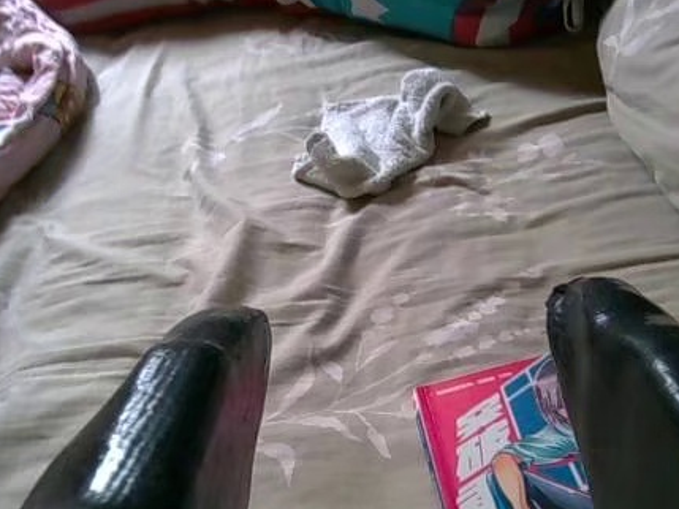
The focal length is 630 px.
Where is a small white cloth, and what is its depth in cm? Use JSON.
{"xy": [383, 133], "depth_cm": 59.6}
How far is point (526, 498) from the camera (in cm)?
32.8
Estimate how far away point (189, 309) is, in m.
0.501
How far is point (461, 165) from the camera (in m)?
0.578
